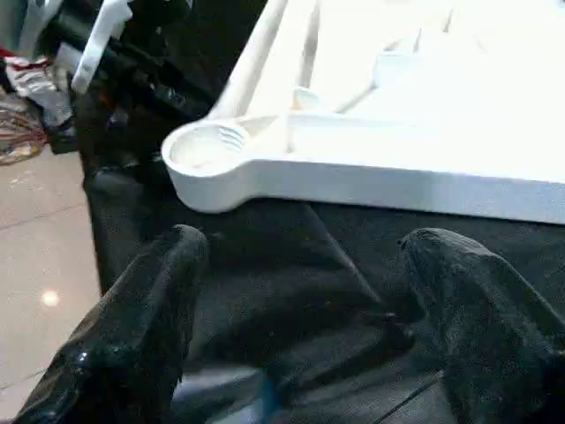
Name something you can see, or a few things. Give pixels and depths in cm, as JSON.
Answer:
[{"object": "empty corner socket", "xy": [208, 150], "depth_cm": 21.0}]

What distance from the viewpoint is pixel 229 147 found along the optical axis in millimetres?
209

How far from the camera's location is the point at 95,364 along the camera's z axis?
5.5 cm

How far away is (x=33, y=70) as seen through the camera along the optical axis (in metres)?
1.067

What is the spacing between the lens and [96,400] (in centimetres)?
5.4
